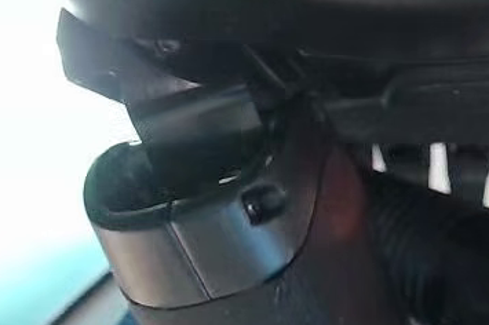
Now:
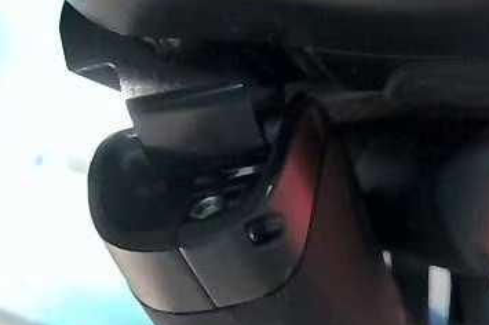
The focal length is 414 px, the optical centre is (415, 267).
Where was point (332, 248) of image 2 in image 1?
on the gripper
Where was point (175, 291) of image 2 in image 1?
on the gripper
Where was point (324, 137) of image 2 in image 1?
on the gripper
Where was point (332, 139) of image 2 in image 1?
on the gripper
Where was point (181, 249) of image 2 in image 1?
on the gripper
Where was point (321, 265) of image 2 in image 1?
on the gripper
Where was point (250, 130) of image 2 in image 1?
on the gripper
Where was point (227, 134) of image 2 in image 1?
on the gripper
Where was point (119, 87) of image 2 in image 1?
on the gripper
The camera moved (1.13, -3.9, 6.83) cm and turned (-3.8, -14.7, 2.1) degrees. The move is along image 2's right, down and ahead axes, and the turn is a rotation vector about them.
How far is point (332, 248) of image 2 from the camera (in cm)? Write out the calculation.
Match in image 1: it moves with the camera, so can't triangulate
Estimated depth ≈ 6.2 cm
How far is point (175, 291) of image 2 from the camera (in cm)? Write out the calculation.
Match in image 1: it moves with the camera, so can't triangulate
Estimated depth ≈ 5.5 cm
